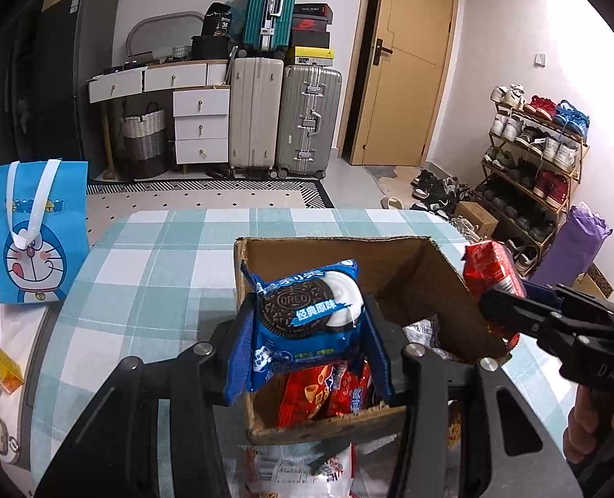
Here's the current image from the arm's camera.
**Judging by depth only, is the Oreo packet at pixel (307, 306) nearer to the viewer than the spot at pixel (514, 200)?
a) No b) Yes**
b) Yes

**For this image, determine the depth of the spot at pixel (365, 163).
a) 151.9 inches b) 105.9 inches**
b) 105.9 inches

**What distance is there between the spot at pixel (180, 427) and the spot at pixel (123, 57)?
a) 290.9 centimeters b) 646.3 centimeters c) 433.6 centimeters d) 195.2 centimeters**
a) 290.9 centimeters

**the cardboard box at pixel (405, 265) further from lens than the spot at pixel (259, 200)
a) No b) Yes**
a) No

